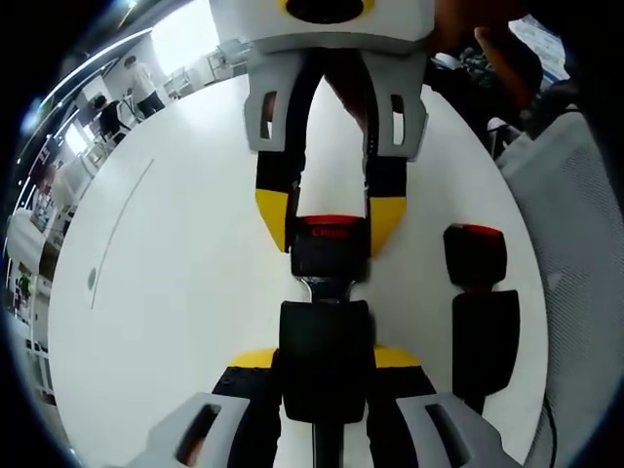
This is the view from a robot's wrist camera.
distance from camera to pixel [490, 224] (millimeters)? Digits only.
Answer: 151
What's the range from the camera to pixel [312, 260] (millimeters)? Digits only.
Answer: 130
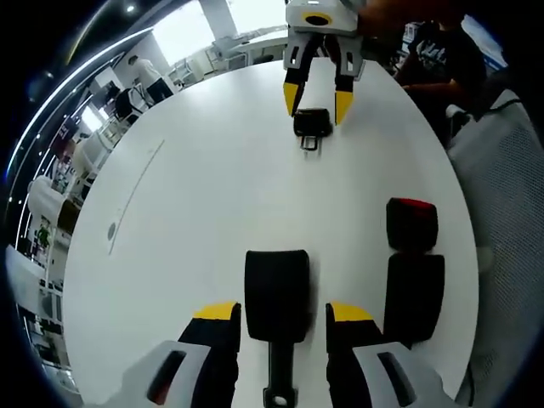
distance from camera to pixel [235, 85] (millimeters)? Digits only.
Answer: 368
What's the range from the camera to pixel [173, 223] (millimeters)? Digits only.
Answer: 204
